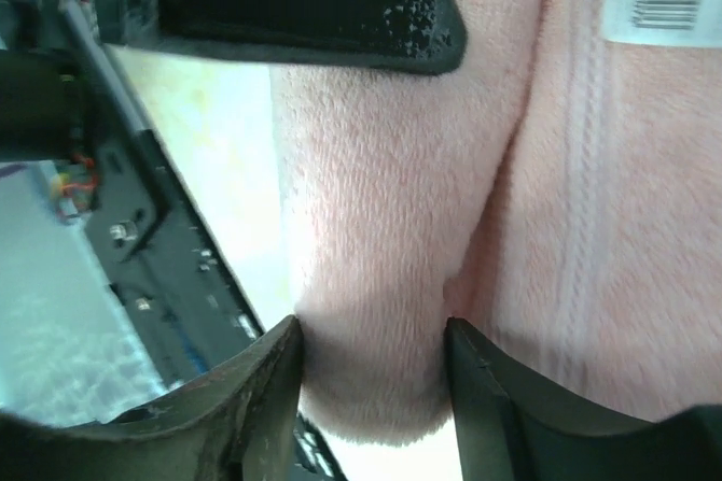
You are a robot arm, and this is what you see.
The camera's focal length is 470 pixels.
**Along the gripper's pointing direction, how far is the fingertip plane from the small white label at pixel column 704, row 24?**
1.1 inches.

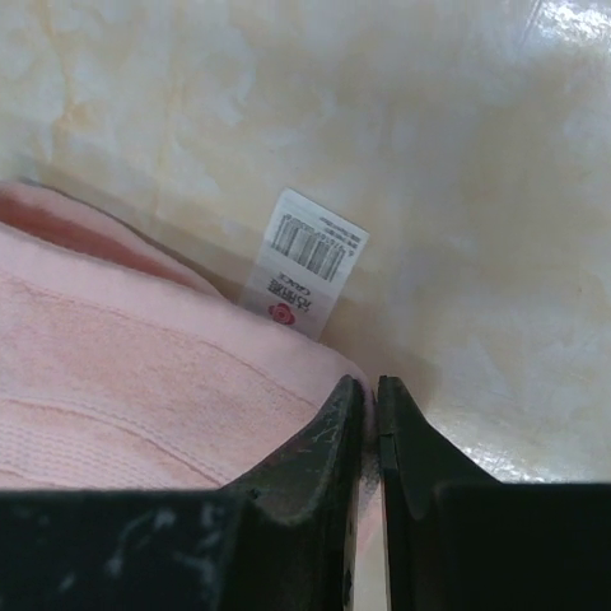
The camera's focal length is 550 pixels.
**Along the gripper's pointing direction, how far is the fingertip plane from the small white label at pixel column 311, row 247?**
1.7 inches.

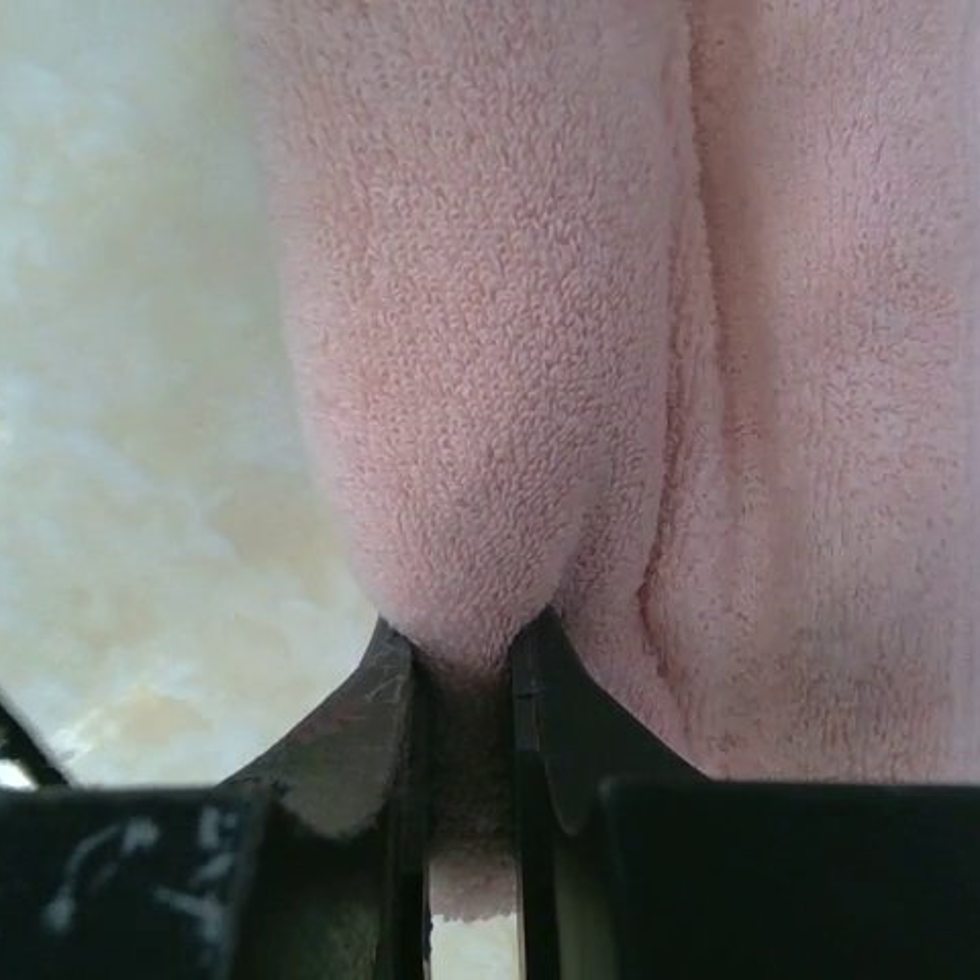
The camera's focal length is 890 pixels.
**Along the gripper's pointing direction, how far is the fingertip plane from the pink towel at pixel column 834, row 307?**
1.0 inches.

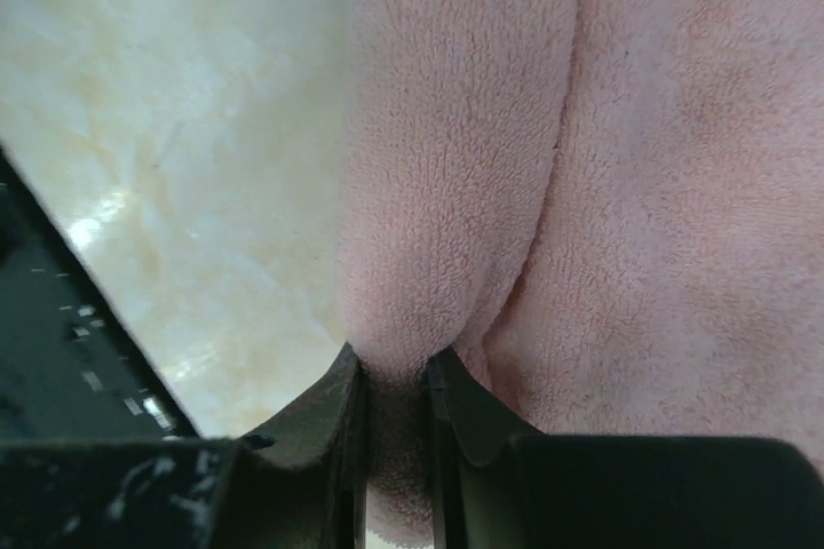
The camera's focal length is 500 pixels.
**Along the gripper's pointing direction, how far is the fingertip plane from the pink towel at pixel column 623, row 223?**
0.8 inches.

